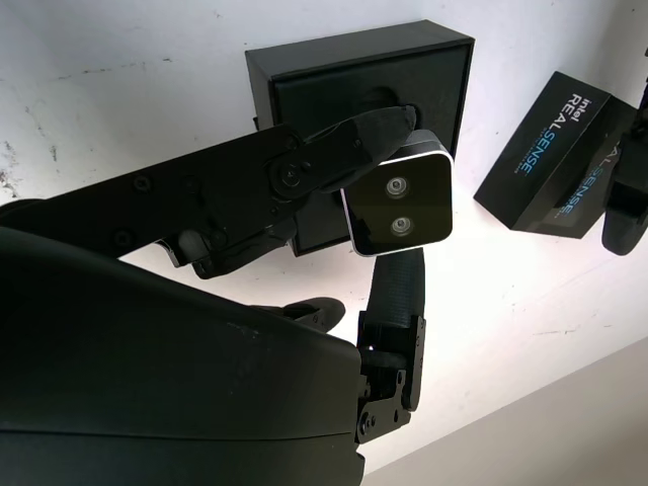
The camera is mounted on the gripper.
**Question:** Could you estimate how far the spot at pixel (39,183) is from the camera in cm? Digits only.
**Answer:** 16.6

**Question:** 60 centimetres: is the spot at pixel (595,28) farther than that from the camera? Reply YES or NO.
**Answer:** NO

**Question:** Is the separation between the spot at pixel (97,75) and the camera under 7 centimetres? Reply YES or NO.
**Answer:** NO

**Question:** How much farther away does the spot at pixel (524,141) sit than the spot at pixel (63,65) in cm? Digits only.
**Answer:** 10.4

**Question:** Which is further off, the spot at pixel (113,159) or the spot at pixel (610,410)?
**Answer:** spot at pixel (610,410)

